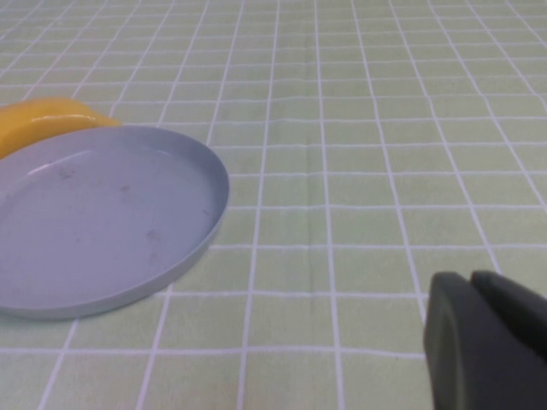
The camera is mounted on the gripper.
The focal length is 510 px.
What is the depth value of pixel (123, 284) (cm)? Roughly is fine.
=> about 31 centimeters
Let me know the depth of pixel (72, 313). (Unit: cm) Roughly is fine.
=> about 28 centimeters
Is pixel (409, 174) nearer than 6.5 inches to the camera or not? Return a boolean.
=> false
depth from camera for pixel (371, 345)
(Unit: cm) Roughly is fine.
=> about 28 centimeters
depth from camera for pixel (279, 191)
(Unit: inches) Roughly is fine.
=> about 15 inches
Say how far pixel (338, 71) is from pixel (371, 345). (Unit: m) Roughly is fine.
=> about 0.35 meters
